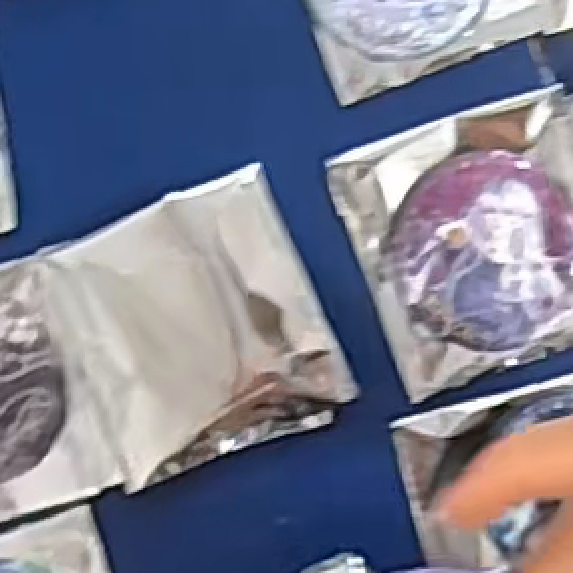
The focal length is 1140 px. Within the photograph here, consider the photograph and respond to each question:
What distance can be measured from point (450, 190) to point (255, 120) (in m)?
0.083

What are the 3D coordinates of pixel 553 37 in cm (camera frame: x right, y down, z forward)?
(10.3, -9.6, 42.7)

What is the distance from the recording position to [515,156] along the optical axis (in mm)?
424

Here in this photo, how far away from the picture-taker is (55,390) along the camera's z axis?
0.456 meters

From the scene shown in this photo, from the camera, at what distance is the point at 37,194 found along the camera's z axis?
1.502 ft

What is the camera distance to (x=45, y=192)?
1.501 feet

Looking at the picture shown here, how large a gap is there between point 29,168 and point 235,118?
8.5 centimetres

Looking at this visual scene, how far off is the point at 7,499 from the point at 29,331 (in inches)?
2.53

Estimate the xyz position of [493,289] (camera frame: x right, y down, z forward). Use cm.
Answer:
(7.8, 0.1, 42.5)

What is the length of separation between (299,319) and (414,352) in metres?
0.046

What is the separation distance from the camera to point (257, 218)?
428mm

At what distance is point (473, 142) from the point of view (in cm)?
42.9

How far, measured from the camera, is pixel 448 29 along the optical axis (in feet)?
1.398

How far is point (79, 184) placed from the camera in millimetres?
456

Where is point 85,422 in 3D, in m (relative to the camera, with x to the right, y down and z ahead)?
(-0.077, 0.052, 0.453)

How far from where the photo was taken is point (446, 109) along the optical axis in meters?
0.432

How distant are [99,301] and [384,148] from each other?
0.404 feet

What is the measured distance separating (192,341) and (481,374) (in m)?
0.109
